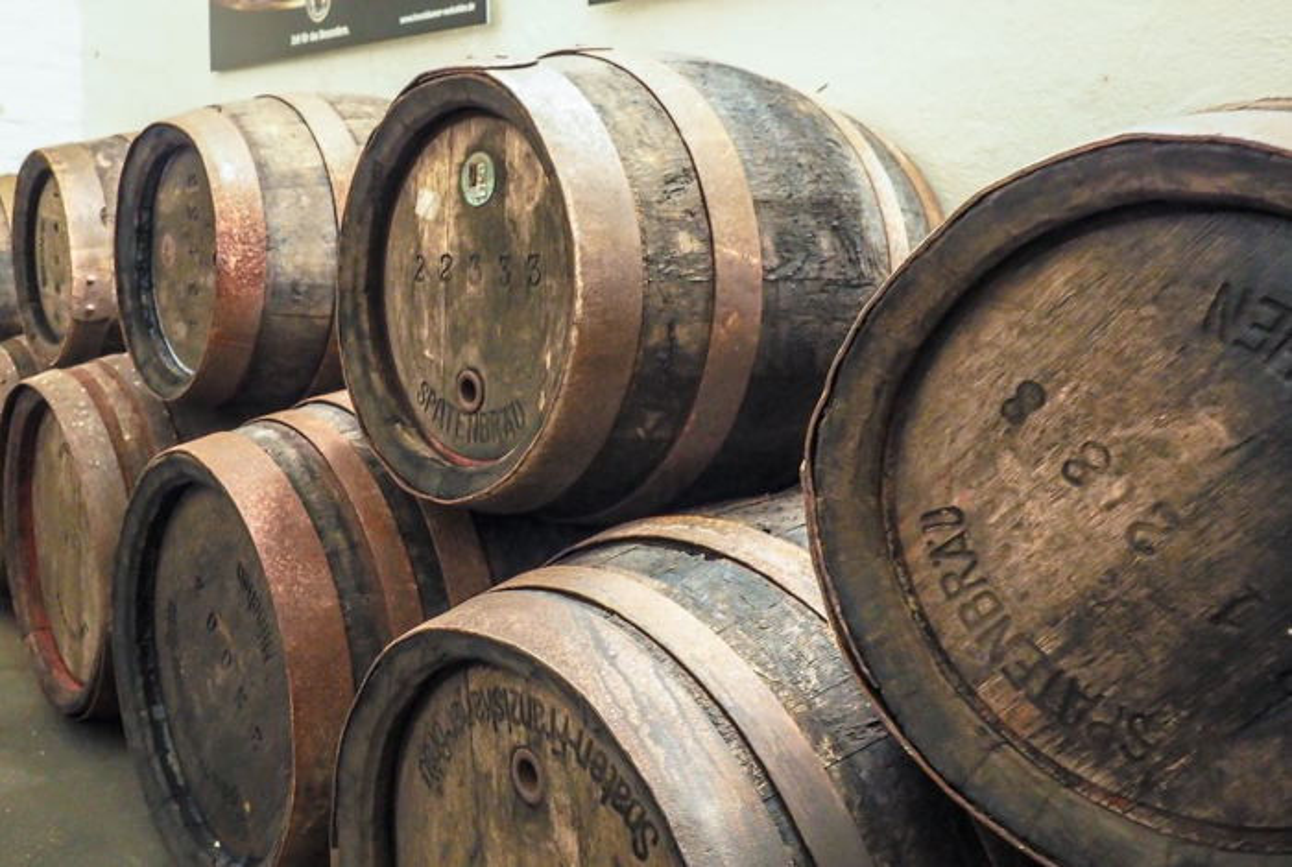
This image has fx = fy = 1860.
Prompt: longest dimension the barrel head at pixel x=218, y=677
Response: 0.54 m, roughly.

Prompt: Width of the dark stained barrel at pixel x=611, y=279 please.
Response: Around 0.56 m across.

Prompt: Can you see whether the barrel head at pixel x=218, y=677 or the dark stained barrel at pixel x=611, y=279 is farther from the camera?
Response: The barrel head is deeper.

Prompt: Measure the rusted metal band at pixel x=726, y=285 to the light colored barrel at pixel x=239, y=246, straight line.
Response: About 0.97 m apart.

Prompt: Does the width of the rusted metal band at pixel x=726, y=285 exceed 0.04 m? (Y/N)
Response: Y

